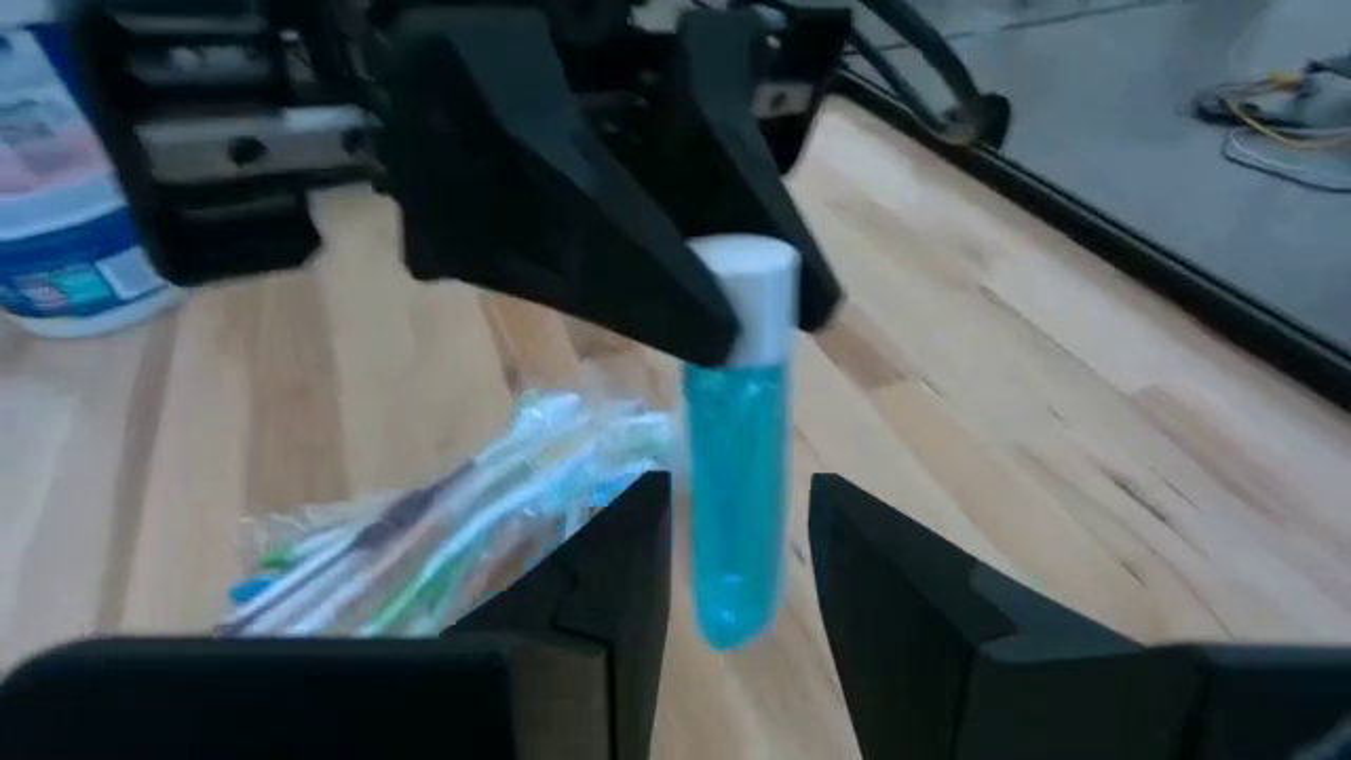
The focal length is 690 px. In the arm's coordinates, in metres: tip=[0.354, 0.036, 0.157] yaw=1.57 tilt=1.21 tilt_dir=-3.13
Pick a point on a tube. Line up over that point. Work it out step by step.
Tube: at (735, 486)
Spot straight below the gripper: below the image
Gap right in the image ~ 0.001 m
Gap up in the image ~ 0.025 m
Image right, in the arm's axes = (cos(yaw), sin(yaw)) = (cos(1.57), sin(1.57)) = (0.001, 1.000)
Image up, in the arm's axes = (-sin(yaw), cos(yaw)) = (-1.000, 0.001)
Move = gap right * image right + gap up * image up = 0.001 * (0.001, 1.000) + 0.025 * (-1.000, 0.001) = (-0.025, 0.001) m
Goal = tip + move = (0.354, 0.036) + (-0.025, 0.001) = (0.329, 0.037) m
Length of the move = sqrt((-0.025)**2 + 0.001**2) = 0.025 m
Lined up to begin with (within 0.02 m)? 0.025 >= 0.02, so no
